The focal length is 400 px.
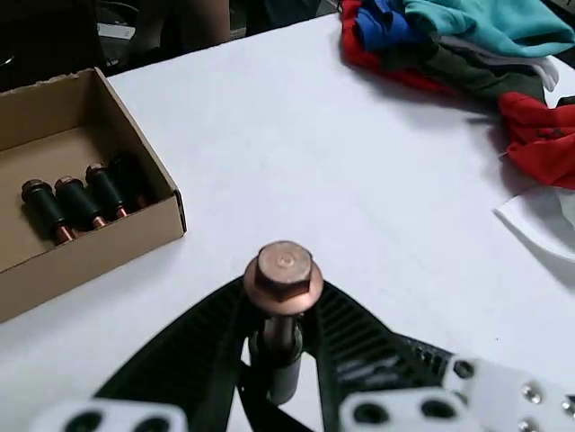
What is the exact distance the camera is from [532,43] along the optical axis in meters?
0.424

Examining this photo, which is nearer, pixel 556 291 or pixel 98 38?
pixel 556 291

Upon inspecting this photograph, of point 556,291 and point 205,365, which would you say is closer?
point 205,365

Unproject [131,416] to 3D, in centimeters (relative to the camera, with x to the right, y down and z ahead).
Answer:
(-2.8, 3.6, 7.3)

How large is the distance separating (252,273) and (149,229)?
0.610 ft

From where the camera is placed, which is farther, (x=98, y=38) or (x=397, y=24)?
(x=98, y=38)

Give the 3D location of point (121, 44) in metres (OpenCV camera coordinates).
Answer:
(-0.667, -0.686, 1.635)

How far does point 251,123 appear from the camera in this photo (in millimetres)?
389

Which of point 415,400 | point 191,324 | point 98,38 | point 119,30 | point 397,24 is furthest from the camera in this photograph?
point 119,30

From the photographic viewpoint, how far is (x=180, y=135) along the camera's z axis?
1.220 feet

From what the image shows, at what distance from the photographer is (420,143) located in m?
0.396

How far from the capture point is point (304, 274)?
0.108 m

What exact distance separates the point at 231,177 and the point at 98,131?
0.126 metres

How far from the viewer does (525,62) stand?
0.406 meters

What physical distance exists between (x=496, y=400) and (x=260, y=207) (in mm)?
244

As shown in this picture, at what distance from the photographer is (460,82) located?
41.1 cm

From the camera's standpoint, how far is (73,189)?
299mm

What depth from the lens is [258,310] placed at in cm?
11.1

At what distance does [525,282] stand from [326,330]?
27.7 cm

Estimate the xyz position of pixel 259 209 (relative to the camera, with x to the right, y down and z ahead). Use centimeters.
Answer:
(-2.4, -0.5, 33.3)

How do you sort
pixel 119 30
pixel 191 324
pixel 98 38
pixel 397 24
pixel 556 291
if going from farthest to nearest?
pixel 119 30 > pixel 98 38 > pixel 397 24 > pixel 556 291 > pixel 191 324

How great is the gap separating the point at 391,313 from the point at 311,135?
0.602ft

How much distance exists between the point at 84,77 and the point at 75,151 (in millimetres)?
61
